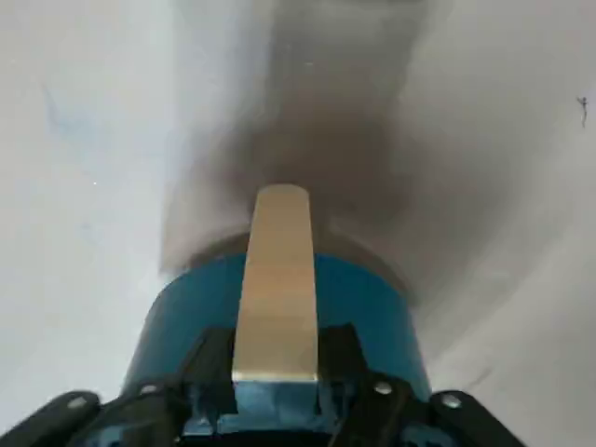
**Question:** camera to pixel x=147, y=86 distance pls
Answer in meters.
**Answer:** ~0.199 meters

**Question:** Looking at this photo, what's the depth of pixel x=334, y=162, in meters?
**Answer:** ~0.231 meters

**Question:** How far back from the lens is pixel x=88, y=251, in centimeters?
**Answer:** ~27.2 centimeters

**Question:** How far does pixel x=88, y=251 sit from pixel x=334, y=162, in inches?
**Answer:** ~7.8 inches

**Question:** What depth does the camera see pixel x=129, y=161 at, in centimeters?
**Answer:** ~22.7 centimeters

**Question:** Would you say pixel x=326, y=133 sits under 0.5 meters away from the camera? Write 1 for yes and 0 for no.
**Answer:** 1

